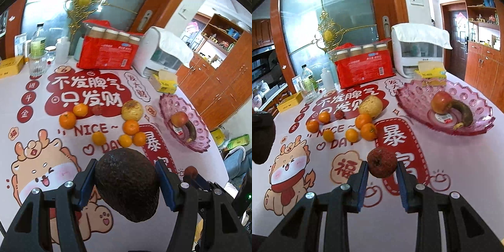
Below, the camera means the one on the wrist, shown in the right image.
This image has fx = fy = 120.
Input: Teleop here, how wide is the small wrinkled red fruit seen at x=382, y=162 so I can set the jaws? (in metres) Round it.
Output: 0.03 metres
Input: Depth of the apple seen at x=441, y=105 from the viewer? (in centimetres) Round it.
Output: 28 centimetres
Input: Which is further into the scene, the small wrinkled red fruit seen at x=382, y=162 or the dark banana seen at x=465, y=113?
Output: the dark banana
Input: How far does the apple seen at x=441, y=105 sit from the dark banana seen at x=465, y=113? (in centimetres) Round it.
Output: 7 centimetres
